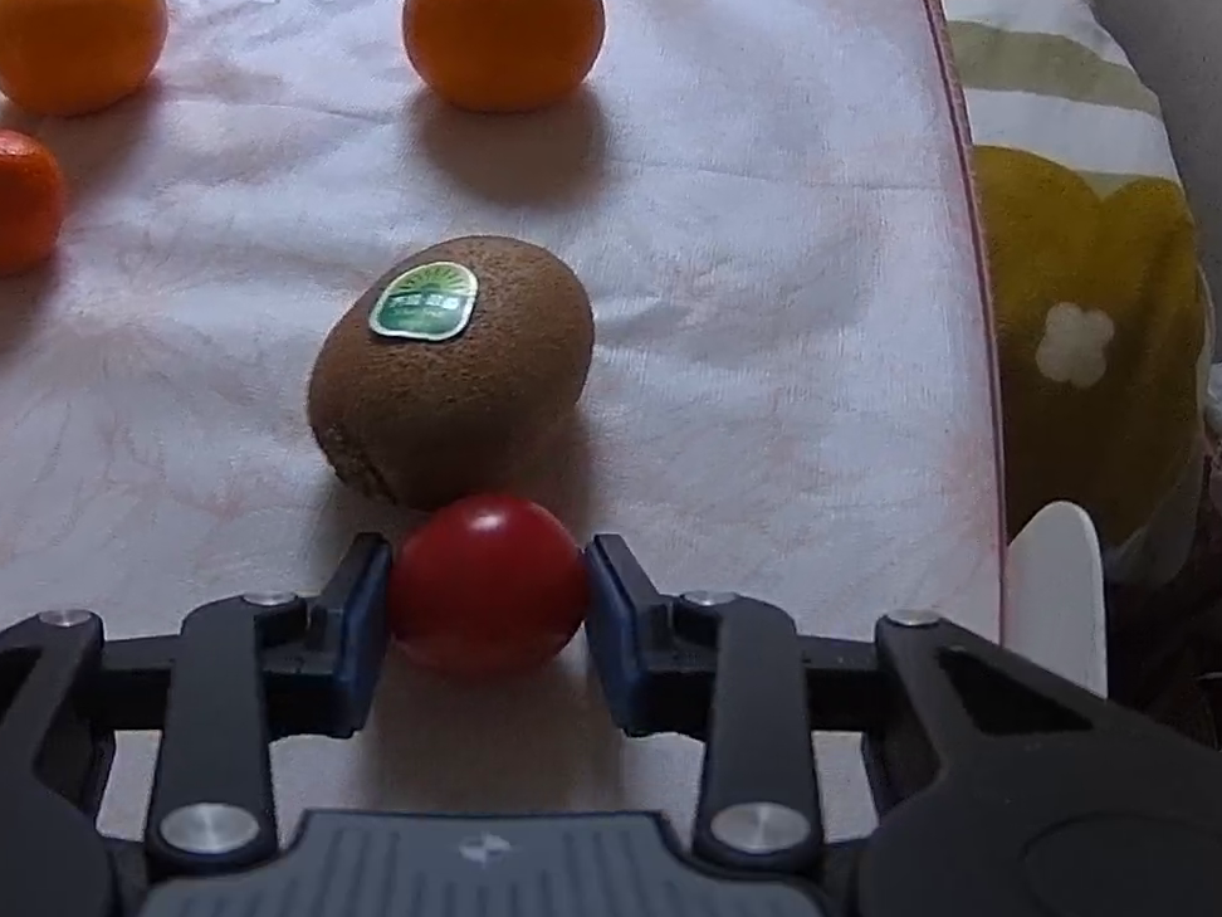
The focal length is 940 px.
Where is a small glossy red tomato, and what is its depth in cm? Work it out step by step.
Pixel: (489, 603)
Edge pixels: (488, 494), (488, 678)
Size in pixels = 678 − 494 = 184 px
Physical size ≈ 2.7 cm
Depth = focal length × physical size ÷ size in pixels = 940 × 2.7 ÷ 184 = 13.8 cm
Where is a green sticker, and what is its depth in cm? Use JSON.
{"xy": [425, 303], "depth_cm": 16.9}
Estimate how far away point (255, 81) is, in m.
0.28
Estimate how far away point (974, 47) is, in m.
0.57
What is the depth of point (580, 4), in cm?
24.3
